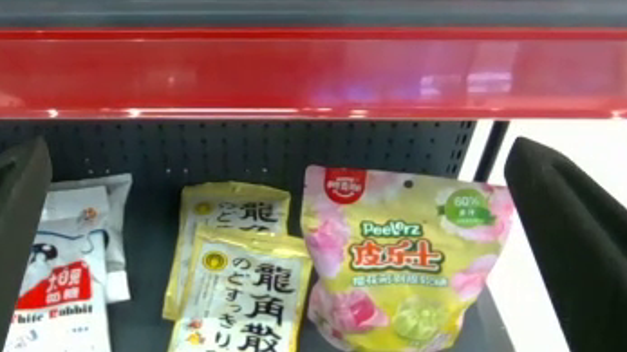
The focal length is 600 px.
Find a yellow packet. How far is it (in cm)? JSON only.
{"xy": [235, 296], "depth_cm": 62.9}
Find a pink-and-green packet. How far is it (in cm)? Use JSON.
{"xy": [398, 278], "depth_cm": 54.5}
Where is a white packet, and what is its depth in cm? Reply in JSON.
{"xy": [60, 304], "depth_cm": 61.2}
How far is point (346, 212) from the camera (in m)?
0.520
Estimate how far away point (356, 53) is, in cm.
25.6
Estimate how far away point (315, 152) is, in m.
0.738
